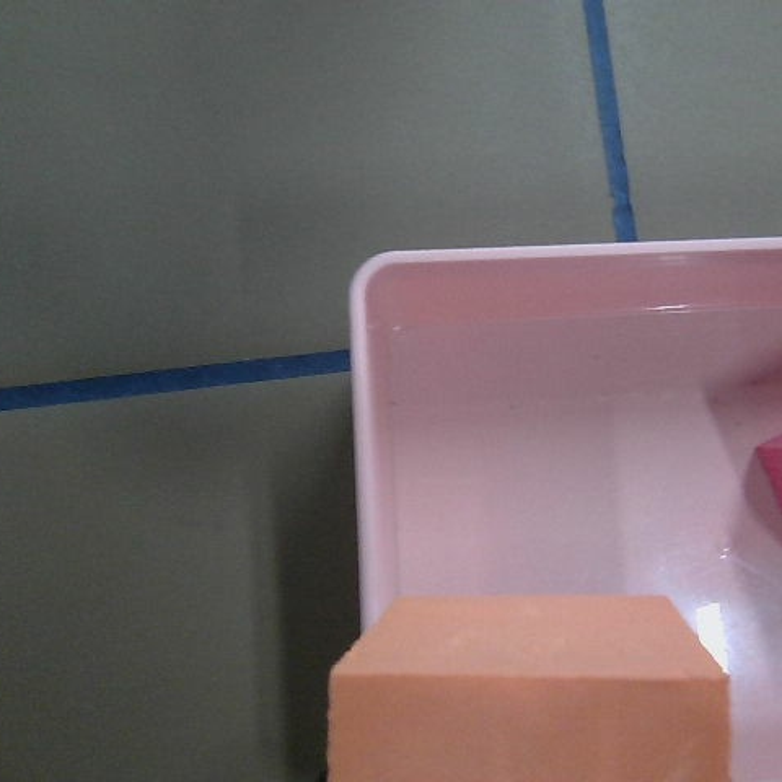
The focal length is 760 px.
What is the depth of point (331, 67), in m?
0.35
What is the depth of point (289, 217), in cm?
34.5
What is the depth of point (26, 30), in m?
0.34
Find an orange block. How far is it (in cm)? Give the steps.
Position in the image: (595, 688)
Endpoints: (331, 689), (727, 689)
Apparent size = 727 - 331 = 396 px
True size ≈ 5.6 cm
Distance from the camera = focal length · true size / apparent size = 760 · 5.6 / 396 = 10.7 cm
